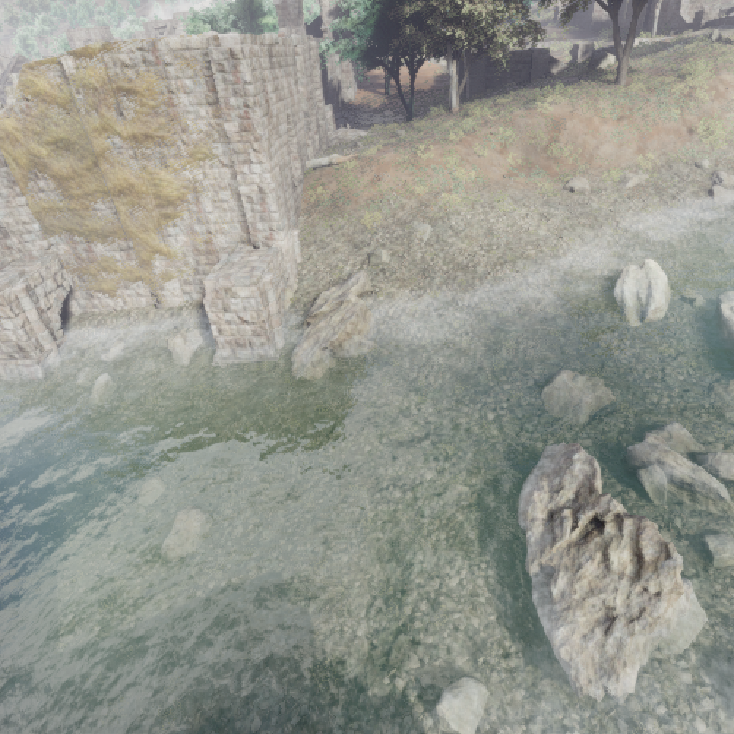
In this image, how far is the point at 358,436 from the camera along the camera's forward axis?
1392cm

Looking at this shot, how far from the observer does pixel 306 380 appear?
52.5ft

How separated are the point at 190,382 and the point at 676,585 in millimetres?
14889

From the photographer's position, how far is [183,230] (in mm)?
18204

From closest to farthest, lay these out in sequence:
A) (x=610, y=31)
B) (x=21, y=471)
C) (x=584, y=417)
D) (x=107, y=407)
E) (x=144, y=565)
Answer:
(x=144, y=565), (x=584, y=417), (x=21, y=471), (x=107, y=407), (x=610, y=31)

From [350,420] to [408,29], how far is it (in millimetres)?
25578

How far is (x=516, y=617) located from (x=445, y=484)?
3417 millimetres

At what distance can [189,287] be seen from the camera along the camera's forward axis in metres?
19.7

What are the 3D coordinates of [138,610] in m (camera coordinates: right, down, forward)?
(-5.21, 5.51, 11.28)

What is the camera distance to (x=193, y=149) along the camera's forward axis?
16404mm

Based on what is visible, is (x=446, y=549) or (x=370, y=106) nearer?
(x=446, y=549)

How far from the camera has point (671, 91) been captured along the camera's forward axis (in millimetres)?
24097

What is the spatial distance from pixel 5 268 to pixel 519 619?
839 inches

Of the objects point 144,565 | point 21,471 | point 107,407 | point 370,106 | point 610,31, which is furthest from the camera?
point 610,31

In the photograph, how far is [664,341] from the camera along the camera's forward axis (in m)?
15.0

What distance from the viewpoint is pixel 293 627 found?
10.2m

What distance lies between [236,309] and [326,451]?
6030mm

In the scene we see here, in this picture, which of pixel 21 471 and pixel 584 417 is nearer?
pixel 584 417

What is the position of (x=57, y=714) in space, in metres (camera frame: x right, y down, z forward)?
(-6.07, 6.78, 9.91)

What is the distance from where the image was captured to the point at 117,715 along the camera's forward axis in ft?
31.2

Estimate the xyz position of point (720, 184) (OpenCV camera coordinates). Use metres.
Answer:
(16.89, -8.73, 21.39)

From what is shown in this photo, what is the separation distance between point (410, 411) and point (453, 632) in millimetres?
6096

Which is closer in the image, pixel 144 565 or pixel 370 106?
pixel 144 565
